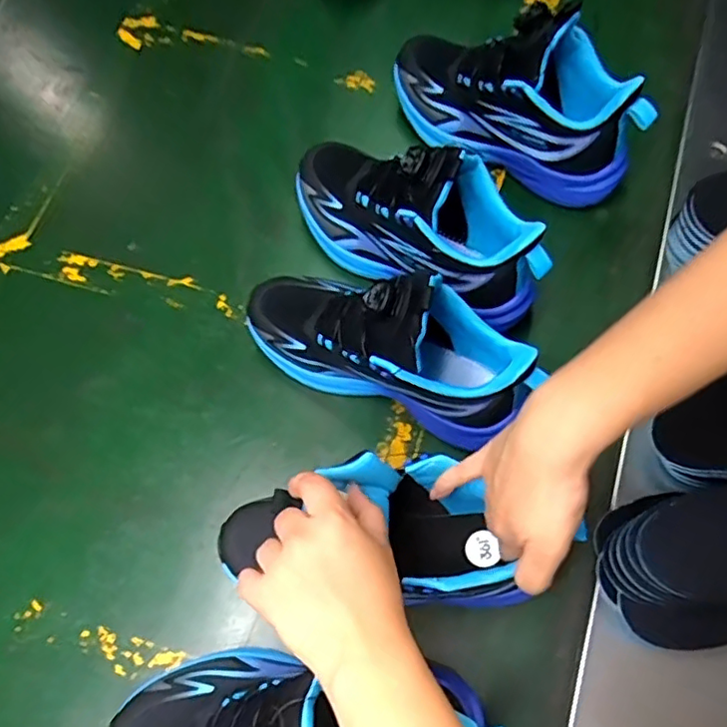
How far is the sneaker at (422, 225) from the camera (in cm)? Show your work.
Edges: (298, 167), (551, 266)
Real size across the line of sight ≈ 22.7 cm
Size in pixels = √((551 − 298)² + (266 − 167)²) = 272 px
Focal length ≈ 600 px
Depth = focal length × real size / size in pixels = 600 × 22.7 / 272 = 50.1 cm
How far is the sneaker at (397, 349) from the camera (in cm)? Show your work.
Edges: (256, 287), (528, 397)
Real size across the line of sight ≈ 22.4 cm
Size in pixels = √((528 − 256)² + (397 − 287)²) = 293 px
Depth = focal length × real size / size in pixels = 600 × 22.4 / 293 = 45.9 cm
